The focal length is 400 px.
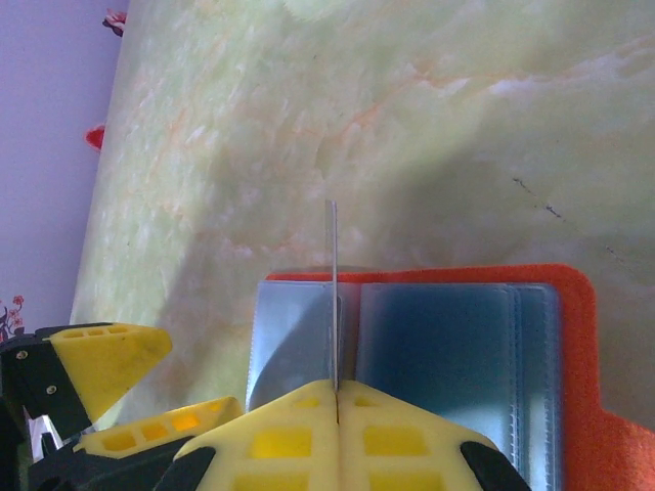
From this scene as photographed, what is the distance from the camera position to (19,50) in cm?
52.3

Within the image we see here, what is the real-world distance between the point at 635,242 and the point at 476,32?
0.280ft

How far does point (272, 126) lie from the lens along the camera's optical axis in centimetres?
21.9

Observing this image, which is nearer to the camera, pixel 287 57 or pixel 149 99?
pixel 287 57

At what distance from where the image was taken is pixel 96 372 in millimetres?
229

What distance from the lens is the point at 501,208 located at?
0.390 ft

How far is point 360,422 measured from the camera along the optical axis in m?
0.071

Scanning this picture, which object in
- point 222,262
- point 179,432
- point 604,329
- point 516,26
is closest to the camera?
point 604,329

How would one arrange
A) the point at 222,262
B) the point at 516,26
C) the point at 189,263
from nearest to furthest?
1. the point at 516,26
2. the point at 222,262
3. the point at 189,263

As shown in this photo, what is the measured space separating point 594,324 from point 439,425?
54mm

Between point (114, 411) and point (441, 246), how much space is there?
336mm

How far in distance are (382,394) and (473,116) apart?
95 millimetres

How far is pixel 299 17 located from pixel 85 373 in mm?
233

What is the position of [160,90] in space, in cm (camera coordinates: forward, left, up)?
(37.1, 16.0, 14.6)

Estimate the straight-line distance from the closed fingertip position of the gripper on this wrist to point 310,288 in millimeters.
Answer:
66

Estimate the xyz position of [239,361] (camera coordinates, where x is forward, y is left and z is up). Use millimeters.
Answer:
(209, 47, -61)

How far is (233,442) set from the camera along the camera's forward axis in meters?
0.066

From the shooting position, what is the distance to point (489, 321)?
0.096 m

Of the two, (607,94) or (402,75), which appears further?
(402,75)

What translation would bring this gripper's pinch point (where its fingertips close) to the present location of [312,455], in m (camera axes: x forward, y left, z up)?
(-0.031, 0.005, 0.004)

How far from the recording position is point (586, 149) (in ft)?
0.343

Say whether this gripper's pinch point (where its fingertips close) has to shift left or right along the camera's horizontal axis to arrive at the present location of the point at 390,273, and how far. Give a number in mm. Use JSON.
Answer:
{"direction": "right", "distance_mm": 20}

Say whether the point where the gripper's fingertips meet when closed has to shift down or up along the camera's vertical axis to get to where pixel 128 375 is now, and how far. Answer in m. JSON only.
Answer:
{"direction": "down", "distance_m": 0.042}

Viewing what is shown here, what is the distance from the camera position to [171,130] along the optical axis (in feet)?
1.091

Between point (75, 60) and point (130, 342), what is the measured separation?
0.519 metres

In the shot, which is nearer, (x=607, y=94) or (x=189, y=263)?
(x=607, y=94)

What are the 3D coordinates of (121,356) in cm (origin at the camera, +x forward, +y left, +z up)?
(23.6, 12.5, -6.6)
